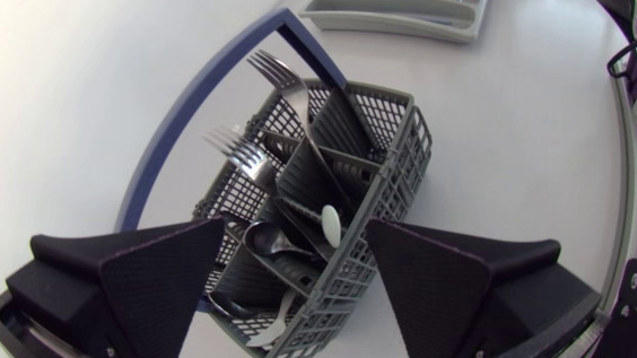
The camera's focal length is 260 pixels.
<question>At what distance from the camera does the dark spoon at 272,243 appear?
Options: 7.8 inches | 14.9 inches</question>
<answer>7.8 inches</answer>
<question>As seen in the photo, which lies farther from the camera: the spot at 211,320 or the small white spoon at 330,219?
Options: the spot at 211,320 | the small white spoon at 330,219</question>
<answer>the spot at 211,320</answer>
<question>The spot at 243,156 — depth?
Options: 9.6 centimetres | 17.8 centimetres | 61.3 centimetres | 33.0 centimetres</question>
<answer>17.8 centimetres</answer>
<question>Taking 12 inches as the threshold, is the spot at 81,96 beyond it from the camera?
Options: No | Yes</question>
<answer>Yes</answer>
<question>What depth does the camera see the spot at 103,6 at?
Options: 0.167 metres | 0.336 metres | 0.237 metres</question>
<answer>0.336 metres</answer>
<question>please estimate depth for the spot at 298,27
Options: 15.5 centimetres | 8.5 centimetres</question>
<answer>15.5 centimetres</answer>
